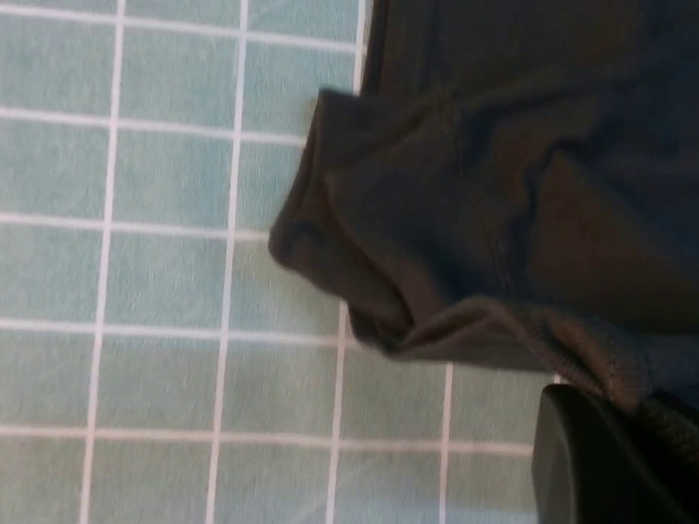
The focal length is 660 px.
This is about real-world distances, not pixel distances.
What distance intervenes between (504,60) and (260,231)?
124 millimetres

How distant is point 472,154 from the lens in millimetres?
270

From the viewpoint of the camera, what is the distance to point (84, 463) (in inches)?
9.96

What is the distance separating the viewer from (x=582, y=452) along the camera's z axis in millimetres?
93

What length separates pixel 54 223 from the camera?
0.254 metres

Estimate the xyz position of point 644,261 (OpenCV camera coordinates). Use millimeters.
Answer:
(118, 0, 264)

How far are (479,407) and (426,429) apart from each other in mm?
25

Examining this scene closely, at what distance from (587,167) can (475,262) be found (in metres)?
0.062

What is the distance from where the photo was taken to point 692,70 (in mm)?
285

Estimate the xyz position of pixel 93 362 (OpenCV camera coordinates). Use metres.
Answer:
(-0.099, 0.039, 0.255)

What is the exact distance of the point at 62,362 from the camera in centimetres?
25.3

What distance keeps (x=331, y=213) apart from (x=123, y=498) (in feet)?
0.452

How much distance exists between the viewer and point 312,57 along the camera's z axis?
0.269 metres

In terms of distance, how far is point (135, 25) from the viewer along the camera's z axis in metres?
0.259

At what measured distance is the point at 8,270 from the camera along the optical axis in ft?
0.824

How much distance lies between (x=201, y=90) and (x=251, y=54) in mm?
25

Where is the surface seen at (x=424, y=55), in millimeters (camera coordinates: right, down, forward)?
(31, -85, 273)

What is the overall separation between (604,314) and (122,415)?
19.4 cm
